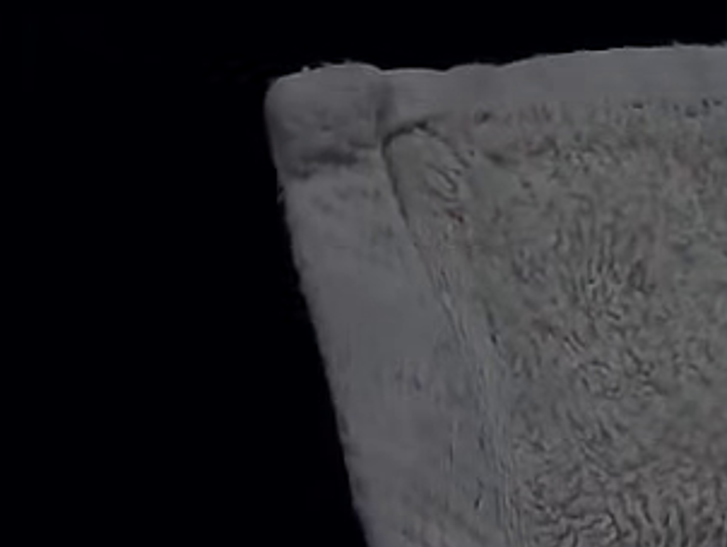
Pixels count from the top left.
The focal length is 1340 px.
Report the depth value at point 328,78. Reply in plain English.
Point 328,78 has a depth from the camera of 19.4cm.
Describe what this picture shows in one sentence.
The corner of a grey, fluffy cloth that looks like a towel, with a smoother hemmed border, lies against a black background.
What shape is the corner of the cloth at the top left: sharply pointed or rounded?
Slightly rounded
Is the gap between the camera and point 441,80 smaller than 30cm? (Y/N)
Y.
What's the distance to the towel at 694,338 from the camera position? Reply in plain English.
Looking through the camera, the towel at 694,338 is about 18.1cm away.
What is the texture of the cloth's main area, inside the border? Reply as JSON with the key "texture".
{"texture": "fluffy"}
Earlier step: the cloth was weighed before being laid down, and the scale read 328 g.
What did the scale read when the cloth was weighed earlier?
328 g
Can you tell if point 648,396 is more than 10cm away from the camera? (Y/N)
Y.
